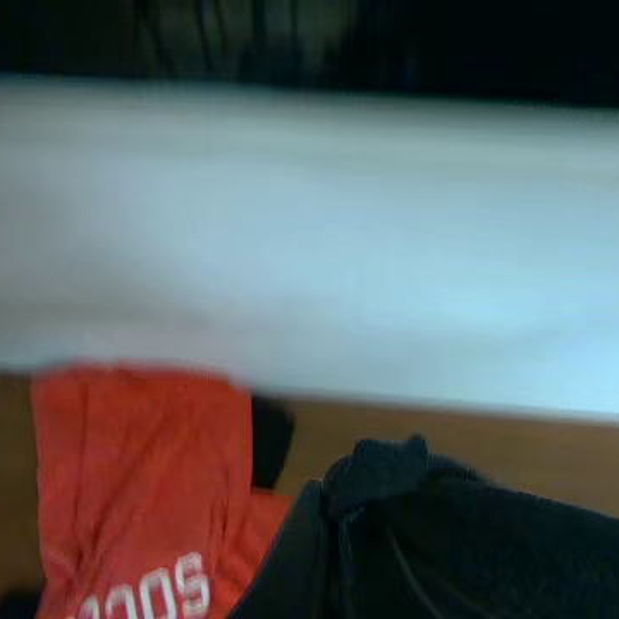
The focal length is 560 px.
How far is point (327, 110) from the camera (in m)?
0.496
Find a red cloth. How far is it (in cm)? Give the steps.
Pixel: (157, 523)
Opposite edges: (40, 495), (251, 488)
Size in the image = √((251 - 40)² + (495 - 488)²) = 211 px
True size ≈ 23.9 cm
Depth = focal length · true size / size in the image = 560 · 23.9 / 211 = 63.4 cm
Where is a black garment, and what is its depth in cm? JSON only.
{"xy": [363, 535], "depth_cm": 7.2}
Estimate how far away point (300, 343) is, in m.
0.673
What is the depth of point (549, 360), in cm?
65.6
